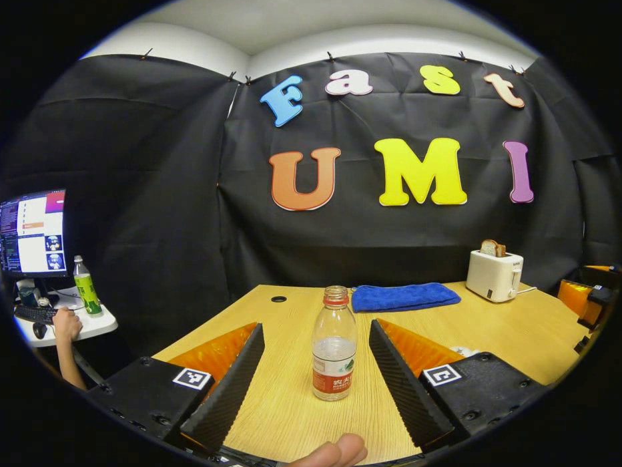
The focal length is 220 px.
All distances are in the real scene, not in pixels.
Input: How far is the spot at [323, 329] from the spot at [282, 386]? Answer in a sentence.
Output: The distance from the spot at [323, 329] to the spot at [282, 386] is 0.170 metres.
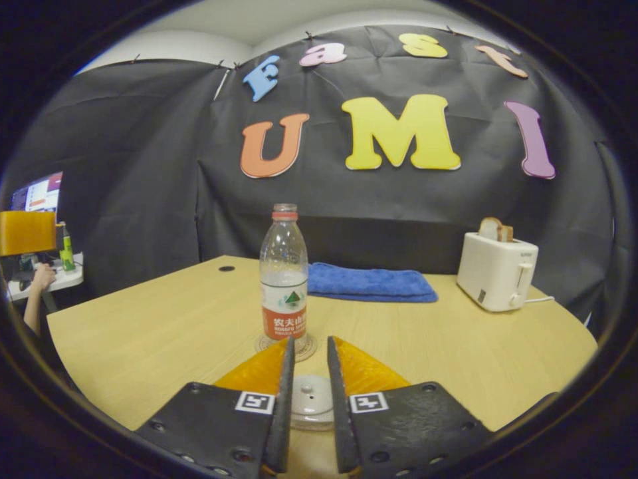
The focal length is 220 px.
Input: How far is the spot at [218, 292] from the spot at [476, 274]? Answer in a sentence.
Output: The distance from the spot at [218, 292] to the spot at [476, 274] is 0.629 metres.
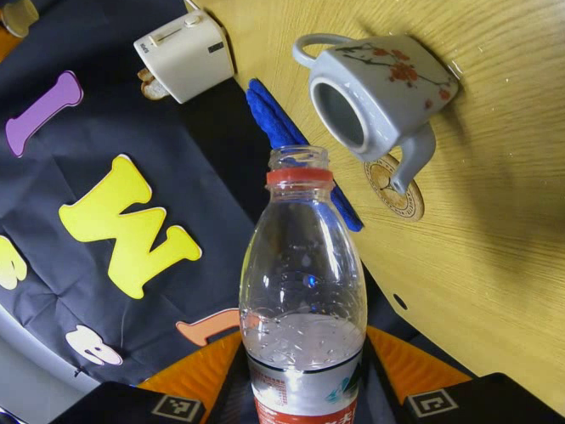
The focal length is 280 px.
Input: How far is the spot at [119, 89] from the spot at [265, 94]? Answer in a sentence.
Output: The distance from the spot at [119, 89] to the spot at [265, 94] is 0.399 metres.
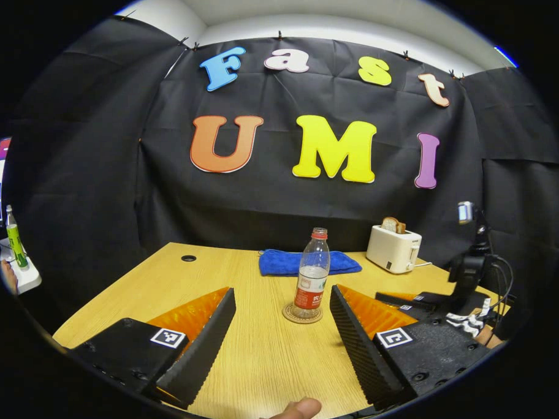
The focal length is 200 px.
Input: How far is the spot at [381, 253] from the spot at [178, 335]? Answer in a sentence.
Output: The distance from the spot at [381, 253] to the spot at [178, 335] is 0.710 metres.
